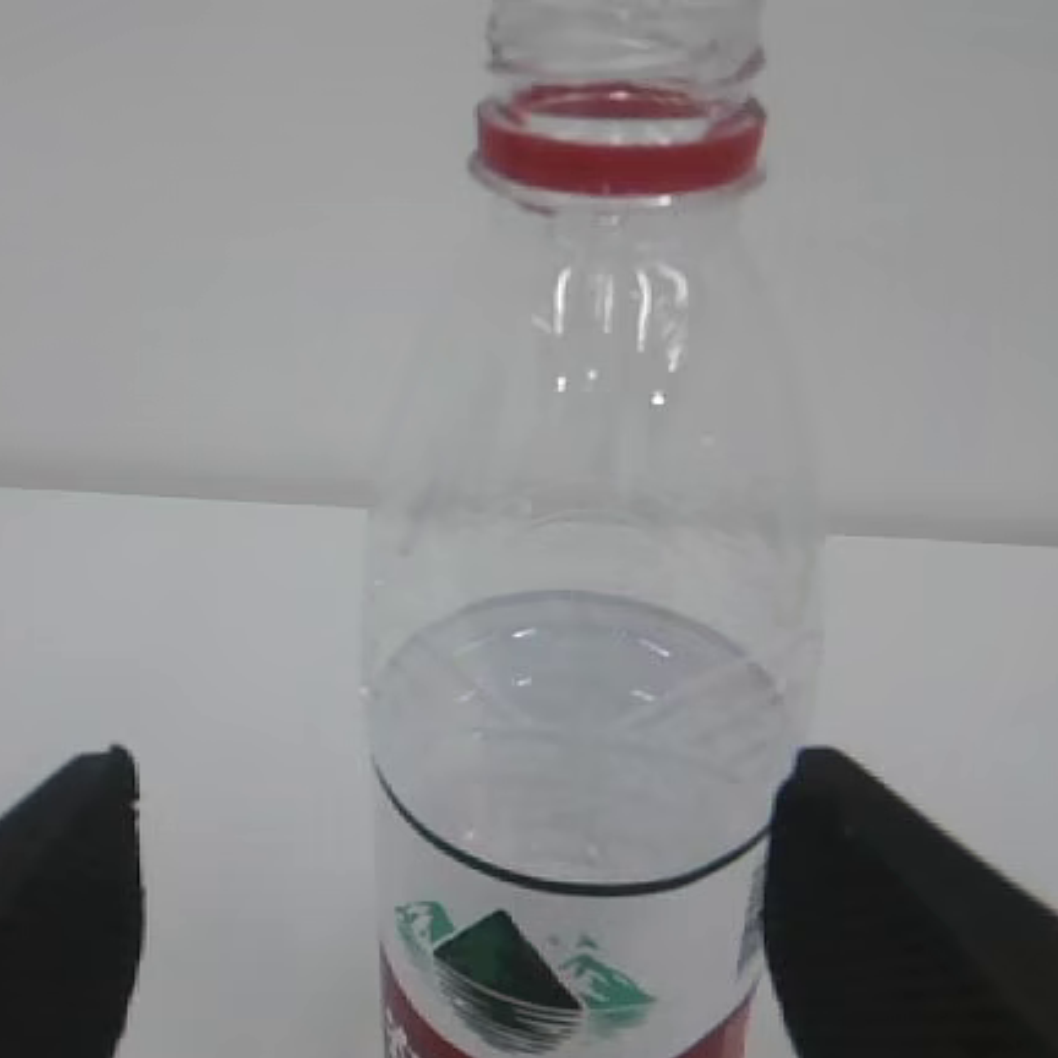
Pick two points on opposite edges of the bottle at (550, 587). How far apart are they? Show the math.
Physical span: about 15.4 cm
Endpoints: (366, 587), (814, 587)
Span in the image = 814 - 366 = 448 px
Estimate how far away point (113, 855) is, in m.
0.108
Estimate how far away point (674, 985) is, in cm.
16.1
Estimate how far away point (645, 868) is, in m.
0.149
